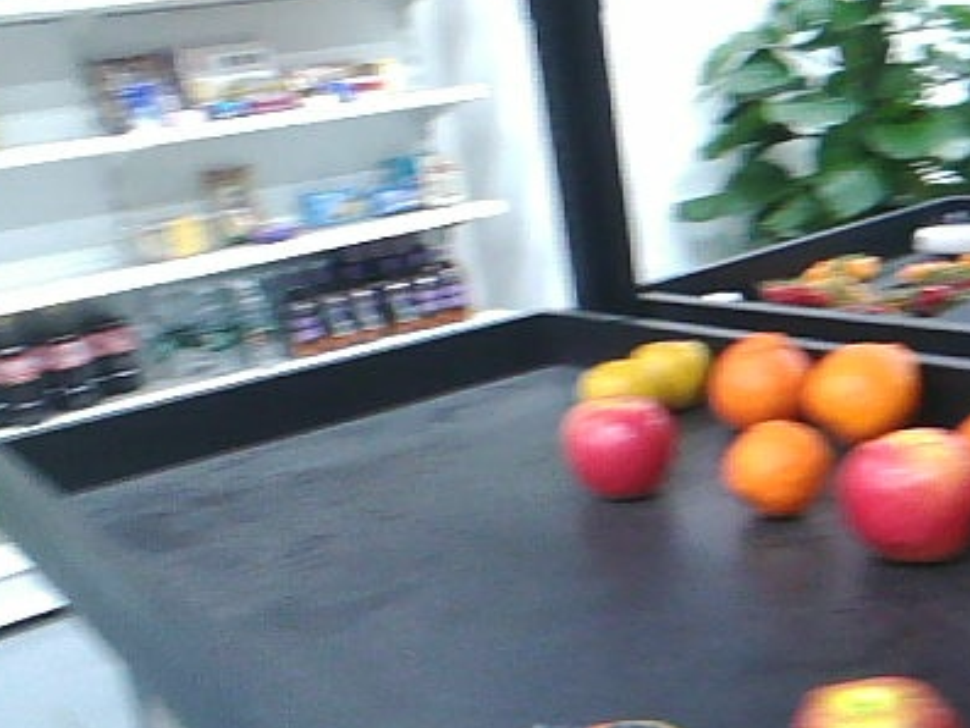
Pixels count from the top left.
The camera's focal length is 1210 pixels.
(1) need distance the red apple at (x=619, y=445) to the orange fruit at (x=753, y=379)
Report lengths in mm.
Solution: 210
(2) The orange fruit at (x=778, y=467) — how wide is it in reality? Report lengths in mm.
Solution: 81
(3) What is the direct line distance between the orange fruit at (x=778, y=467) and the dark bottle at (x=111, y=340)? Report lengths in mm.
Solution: 2377
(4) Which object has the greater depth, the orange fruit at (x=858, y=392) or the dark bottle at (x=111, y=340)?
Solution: dark bottle
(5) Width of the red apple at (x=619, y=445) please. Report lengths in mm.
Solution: 101
